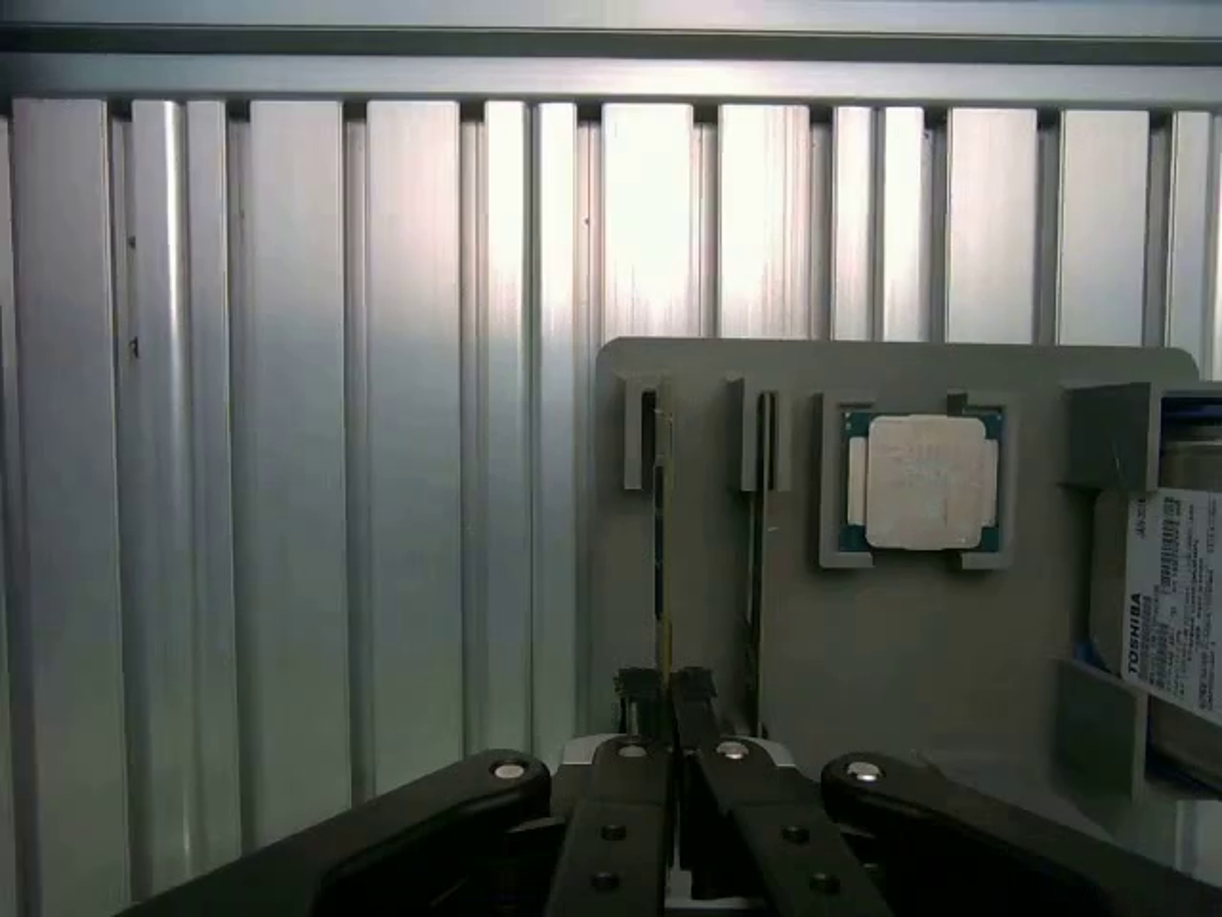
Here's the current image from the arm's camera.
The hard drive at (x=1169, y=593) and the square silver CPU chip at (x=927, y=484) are 2.8 inches apart.
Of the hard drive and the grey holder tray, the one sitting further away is the grey holder tray.
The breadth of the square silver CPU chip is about 1.5 inches.
